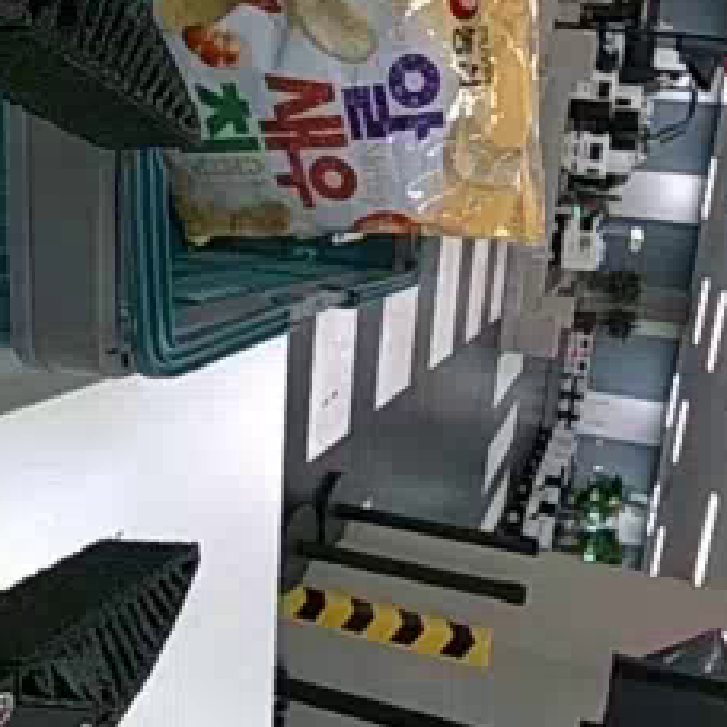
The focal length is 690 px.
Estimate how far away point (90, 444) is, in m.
0.417
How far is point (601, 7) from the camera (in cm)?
668.1
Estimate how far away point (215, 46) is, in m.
0.355
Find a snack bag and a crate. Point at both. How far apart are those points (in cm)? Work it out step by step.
Snack bag: at (358, 65), depth: about 35.6 cm
Crate: at (39, 259), depth: about 19.9 cm
Gap in the image plane: about 13.9 cm
Depth gap = 35.6 - 19.9 = 15.7 cm
Distance = sqrt(gap in the image plane^2 + depth gap^2) = sqrt(13.9^2 + 15.7^2) = 21.0 cm
